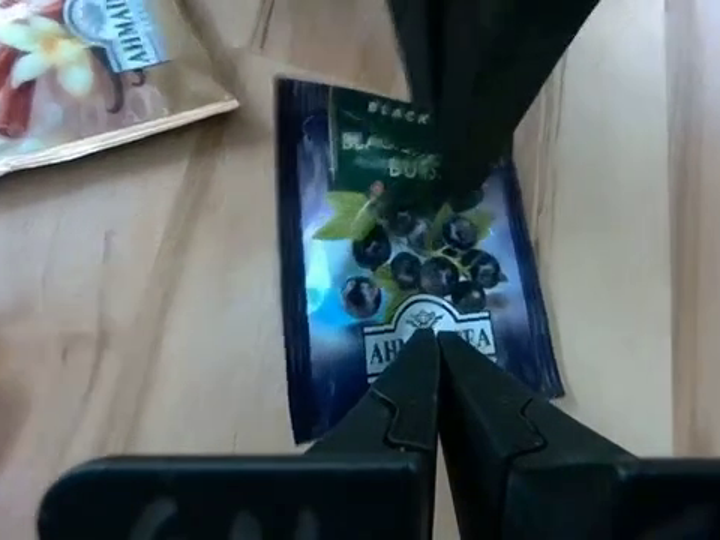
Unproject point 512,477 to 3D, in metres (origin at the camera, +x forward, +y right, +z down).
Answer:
(0.057, 0.018, 0.025)

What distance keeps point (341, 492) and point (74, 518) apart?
0.02 meters

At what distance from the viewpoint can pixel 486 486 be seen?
6.7 cm

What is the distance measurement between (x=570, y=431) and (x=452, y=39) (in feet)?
0.22

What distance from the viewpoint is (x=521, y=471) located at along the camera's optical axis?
5.5cm

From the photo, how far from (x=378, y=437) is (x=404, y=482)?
28 millimetres

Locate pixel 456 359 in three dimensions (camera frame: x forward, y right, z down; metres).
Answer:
(0.088, 0.018, 0.016)

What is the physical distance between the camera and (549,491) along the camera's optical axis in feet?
0.15

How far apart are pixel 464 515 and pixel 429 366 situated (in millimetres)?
25

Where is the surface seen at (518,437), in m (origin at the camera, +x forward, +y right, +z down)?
(0.061, 0.020, 0.021)

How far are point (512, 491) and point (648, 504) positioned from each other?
0.083ft

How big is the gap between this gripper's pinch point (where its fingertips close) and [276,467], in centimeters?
7.8

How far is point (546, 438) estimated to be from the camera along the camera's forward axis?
6.0 centimetres

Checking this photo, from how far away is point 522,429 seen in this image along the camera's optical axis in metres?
0.06

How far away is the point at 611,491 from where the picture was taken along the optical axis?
36mm

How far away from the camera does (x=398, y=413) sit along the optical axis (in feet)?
0.22

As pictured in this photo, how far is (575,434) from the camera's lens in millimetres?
61

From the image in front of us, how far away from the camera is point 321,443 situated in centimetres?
6.1
